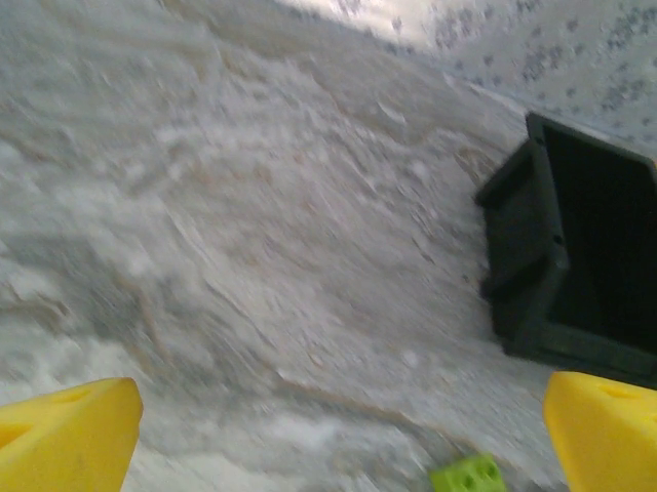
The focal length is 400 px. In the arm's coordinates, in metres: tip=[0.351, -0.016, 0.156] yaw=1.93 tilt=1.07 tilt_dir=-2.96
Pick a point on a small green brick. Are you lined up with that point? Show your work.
Small green brick: pixel (475, 474)
Where the gripper would land, going straight down: (253, 463)
Gap right in the picture ≈ 0.115 m
Gap up in the picture ≈ -0.004 m
Picture right, in the arm's axes = (cos(yaw), sin(yaw)) = (cos(1.93), sin(1.93)) = (-0.352, 0.936)
Picture up, in the arm's axes = (-sin(yaw), cos(yaw)) = (-0.936, -0.352)
Move = gap right * picture right + gap up * picture up = 0.115 * (-0.352, 0.936) + (-0.004) * (-0.936, -0.352) = (-0.037, 0.109) m
Goal = tip + move = (0.351, -0.016) + (-0.037, 0.109) = (0.314, 0.093) m
Length of the move = sqrt((-0.037)^2 + 0.109^2) = 0.115 m
Lined up (within 0.02 m)? 0.115 >= 0.02, so no
